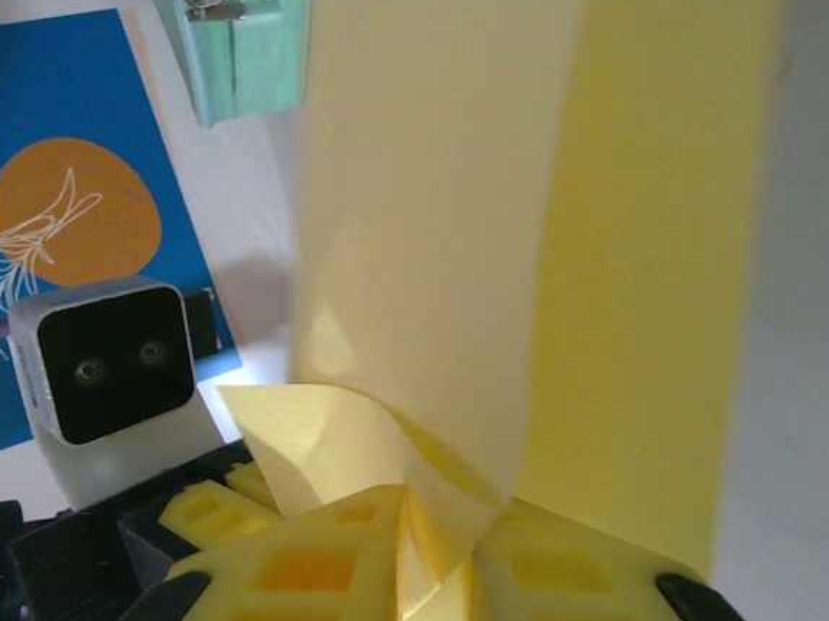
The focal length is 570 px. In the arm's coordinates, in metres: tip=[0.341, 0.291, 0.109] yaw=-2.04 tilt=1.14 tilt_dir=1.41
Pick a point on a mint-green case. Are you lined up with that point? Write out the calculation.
Mint-green case: pixel (233, 15)
Where the gripper would land if it went straight down: (826, 334)
Gap right in the picture ≈ -0.362 m
Gap up in the picture ≈ -0.019 m (measured in the arm's xy plane; from this camera angle, the point appears above the landing spot)
Picture right, in the arm's axes = (cos(yaw), sin(yaw)) = (cos(-2.04), sin(-2.04)) = (-0.452, -0.892)
Picture up, in the arm's axes = (-sin(yaw), cos(yaw)) = (0.892, -0.452)
Move = gap right * picture right + gap up * picture up = -0.362 * (-0.452, -0.892) + (-0.019) * (0.892, -0.452) = (0.147, 0.331) m
Goal = tip + move = (0.341, 0.291) + (0.147, 0.331) = (0.488, 0.622) m
Length of the move = sqrt(0.147^2 + 0.331^2) = 0.362 m
Lined up (within 0.02 m)? 0.362 >= 0.02, so no
